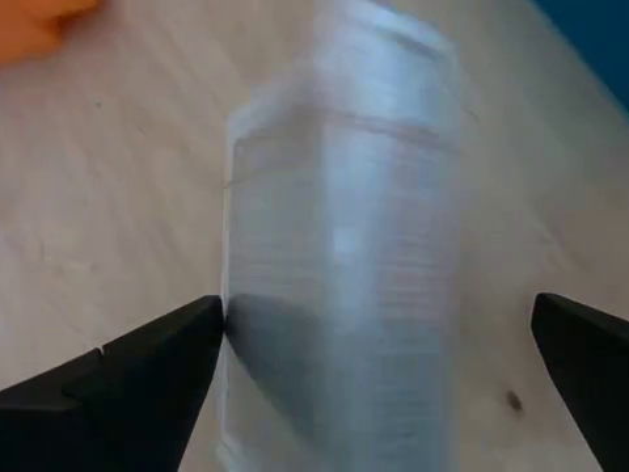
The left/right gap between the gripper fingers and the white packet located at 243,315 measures 1.3 in left.
